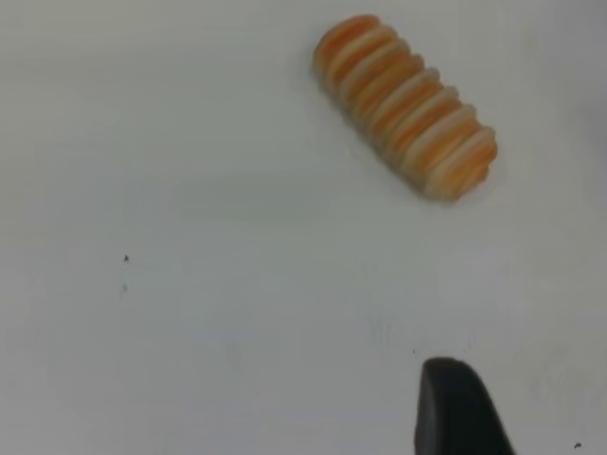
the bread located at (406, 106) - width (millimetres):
63
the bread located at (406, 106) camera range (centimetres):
48.8
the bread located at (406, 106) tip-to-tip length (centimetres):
14.5
